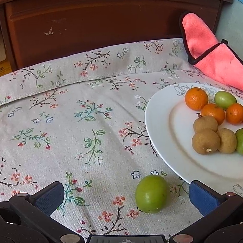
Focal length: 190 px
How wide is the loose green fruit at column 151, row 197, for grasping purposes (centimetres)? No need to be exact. 3 cm
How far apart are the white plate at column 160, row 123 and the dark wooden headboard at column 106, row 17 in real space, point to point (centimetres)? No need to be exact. 20 cm
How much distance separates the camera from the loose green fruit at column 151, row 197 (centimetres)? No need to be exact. 15 cm
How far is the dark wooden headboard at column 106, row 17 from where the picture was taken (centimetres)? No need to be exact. 27 cm
